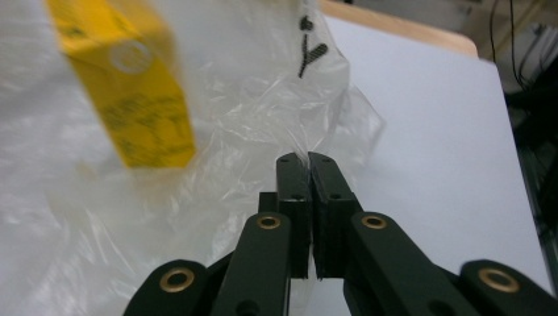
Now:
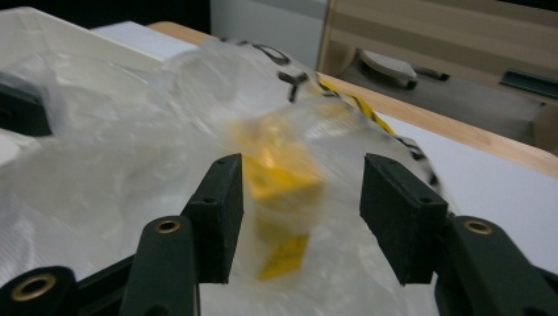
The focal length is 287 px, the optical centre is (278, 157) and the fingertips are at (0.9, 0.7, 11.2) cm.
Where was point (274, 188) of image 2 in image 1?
[93, 40]
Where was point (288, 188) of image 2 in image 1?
[116, 37]
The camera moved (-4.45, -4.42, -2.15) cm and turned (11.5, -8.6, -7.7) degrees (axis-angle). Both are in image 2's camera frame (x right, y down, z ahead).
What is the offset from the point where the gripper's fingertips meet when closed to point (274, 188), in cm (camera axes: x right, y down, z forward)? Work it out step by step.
Same point in image 1: (93, 40)
Lens distortion: small
Without the rotation = (93, 40) rotated by (-11.5, 8.6, 7.7) degrees = (169, 91)
Disparity in x = 169 - 274 = -105 px
Pixels from centre = 169 - 278 = -109 px
Depth = (focal length * move right - pixels from centre * move ahead) / disparity = (287 * (-4.45) - (-109) * (-2.15)) / (-105) = (-1277.15 - 234.35) / (-105) = -1511.5 / (-105) = 14.4 cm
Right of the camera = (x - centre x) * depth / focal length = (274 - 278) * 14.4 / 287 = -0.2 cm
Down from the camera = (y - centre y) * depth / focal length = (188 - 157) * 14.4 / 287 = 1.6 cm
Offset = (right, down, depth) - fingertips = (-0.2, 1.6, 14.4) - (0.9, 0.7, 11.2) = (-1.1, 0.9, 3.2) cm
Is that point where the fingertips would close? no
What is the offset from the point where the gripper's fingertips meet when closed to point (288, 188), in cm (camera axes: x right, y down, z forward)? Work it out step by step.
Same point in image 1: (116, 37)
Lens distortion: small
Without the rotation = (116, 37) rotated by (-11.5, 8.6, 7.7) degrees = (188, 90)
Disparity in x = 188 - 288 = -100 px
Pixels from centre = 188 - 278 = -90 px
Depth = (focal length * move right - pixels from centre * move ahead) / disparity = (287 * (-4.45) - (-90) * (-2.15)) / (-100) = (-1277.15 - 193.5) / (-100) = -1470.65 / (-100) = 14.7 cm
Right of the camera = (x - centre x) * depth / focal length = (288 - 278) * 14.7 / 287 = 0.5 cm
Down from the camera = (y - centre y) * depth / focal length = (188 - 157) * 14.7 / 287 = 1.6 cm
Offset = (right, down, depth) - fingertips = (0.5, 1.6, 14.7) - (0.9, 0.7, 11.2) = (-0.4, 0.9, 3.5) cm
Is that point where the fingertips would close? no
